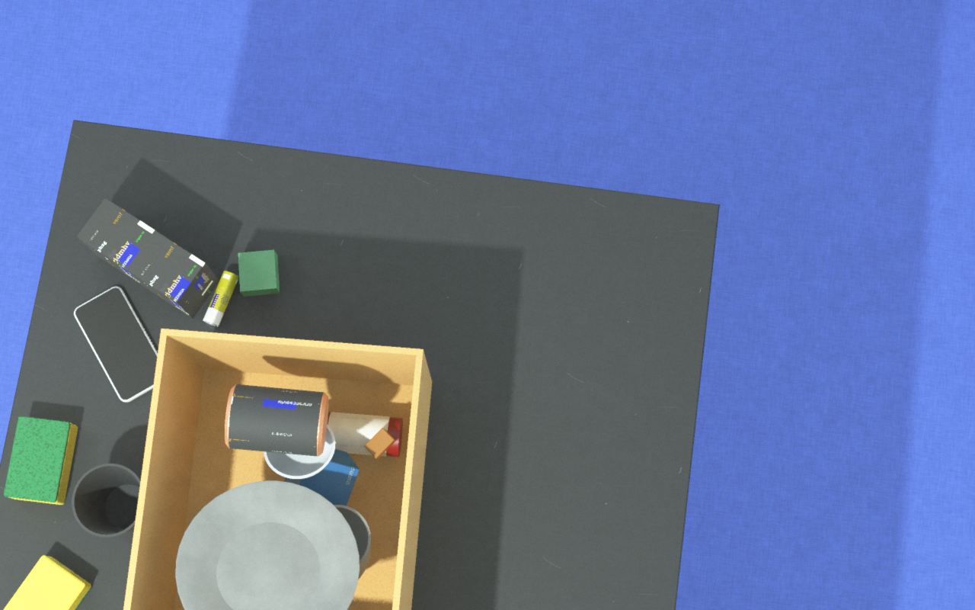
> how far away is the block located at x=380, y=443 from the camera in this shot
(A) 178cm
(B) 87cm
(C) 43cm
(A) 178cm
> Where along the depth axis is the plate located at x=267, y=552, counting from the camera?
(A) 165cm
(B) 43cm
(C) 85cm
(A) 165cm
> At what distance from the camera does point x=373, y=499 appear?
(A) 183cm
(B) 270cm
(A) 183cm
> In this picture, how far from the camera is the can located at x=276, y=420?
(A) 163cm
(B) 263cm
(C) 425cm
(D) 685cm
(A) 163cm
